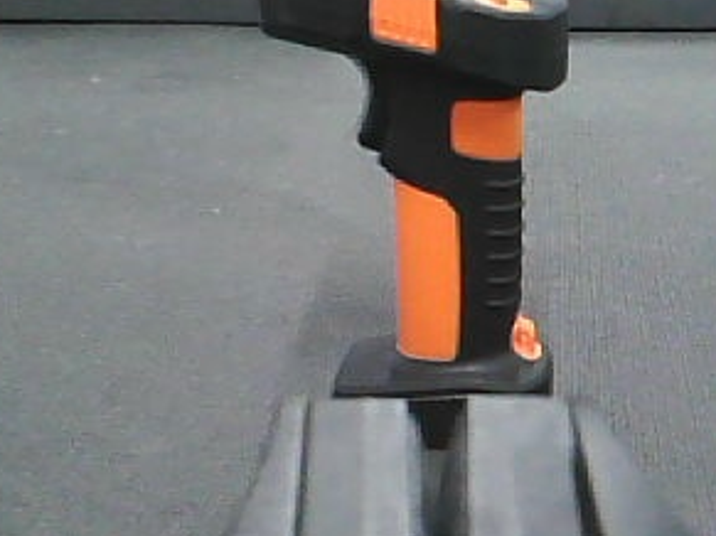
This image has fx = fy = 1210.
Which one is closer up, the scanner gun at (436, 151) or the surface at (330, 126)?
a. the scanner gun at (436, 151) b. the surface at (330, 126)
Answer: a
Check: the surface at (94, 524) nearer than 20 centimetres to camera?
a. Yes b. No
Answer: b
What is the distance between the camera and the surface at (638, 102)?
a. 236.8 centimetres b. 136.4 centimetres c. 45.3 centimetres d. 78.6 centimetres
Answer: d
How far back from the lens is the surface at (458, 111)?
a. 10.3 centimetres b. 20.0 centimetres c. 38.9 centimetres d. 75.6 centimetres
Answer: c
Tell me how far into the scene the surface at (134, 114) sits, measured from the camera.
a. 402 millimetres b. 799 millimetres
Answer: b
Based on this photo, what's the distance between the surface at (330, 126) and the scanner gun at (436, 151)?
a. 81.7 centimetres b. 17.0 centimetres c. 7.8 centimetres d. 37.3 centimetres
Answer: d
